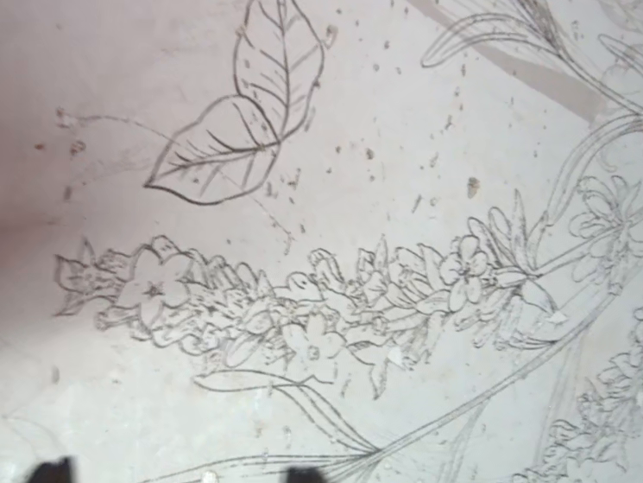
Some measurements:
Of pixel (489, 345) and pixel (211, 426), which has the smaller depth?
pixel (211, 426)

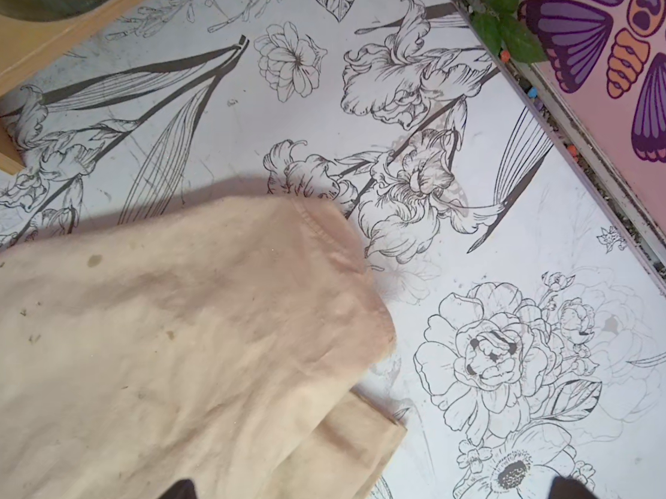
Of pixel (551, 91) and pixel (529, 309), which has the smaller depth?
pixel (529, 309)

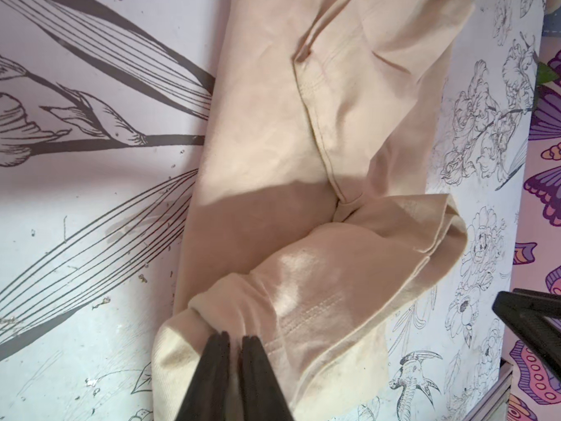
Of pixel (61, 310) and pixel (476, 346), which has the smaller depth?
pixel (61, 310)

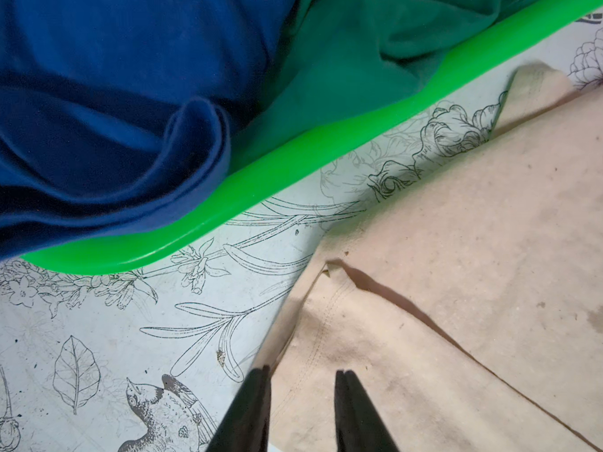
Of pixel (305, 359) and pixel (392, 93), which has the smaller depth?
pixel (392, 93)

